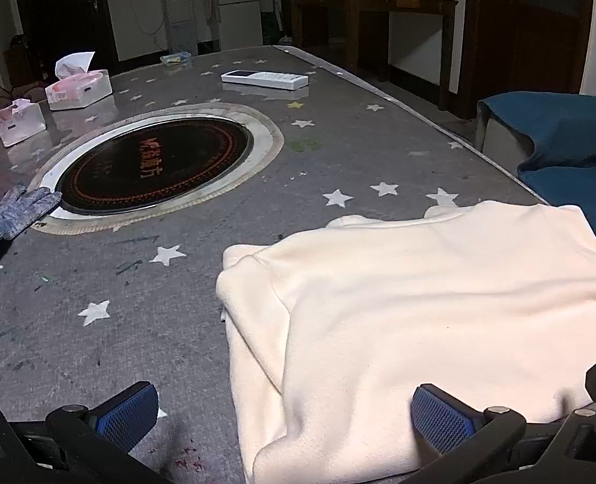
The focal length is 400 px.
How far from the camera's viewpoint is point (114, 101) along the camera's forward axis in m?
0.65

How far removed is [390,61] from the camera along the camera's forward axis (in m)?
2.87

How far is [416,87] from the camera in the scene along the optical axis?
2668mm

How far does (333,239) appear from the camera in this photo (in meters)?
0.24

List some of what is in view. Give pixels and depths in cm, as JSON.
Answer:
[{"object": "round black hotplate", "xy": [155, 164], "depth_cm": 41.3}, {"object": "grey star-patterned table", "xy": [80, 287], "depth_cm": 25.6}, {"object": "white remote", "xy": [264, 79], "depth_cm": 60.1}, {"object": "cream garment", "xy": [434, 309], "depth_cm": 19.6}]

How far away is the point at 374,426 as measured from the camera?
5.75 inches

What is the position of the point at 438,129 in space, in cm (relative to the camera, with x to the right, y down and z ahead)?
(17.2, -14.3, 45.8)

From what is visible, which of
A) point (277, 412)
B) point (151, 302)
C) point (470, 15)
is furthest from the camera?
point (470, 15)

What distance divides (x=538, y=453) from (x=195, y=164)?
388 millimetres

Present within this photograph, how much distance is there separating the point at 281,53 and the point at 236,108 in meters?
0.40

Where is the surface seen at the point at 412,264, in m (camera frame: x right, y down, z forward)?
(0.068, 0.013, 0.231)

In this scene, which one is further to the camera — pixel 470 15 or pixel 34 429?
pixel 470 15

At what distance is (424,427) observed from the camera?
0.12m

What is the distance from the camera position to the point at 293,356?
0.560 feet

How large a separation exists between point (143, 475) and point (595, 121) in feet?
4.75

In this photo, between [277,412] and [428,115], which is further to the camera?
[428,115]

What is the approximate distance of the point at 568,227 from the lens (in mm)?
245

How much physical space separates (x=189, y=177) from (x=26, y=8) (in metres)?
4.75
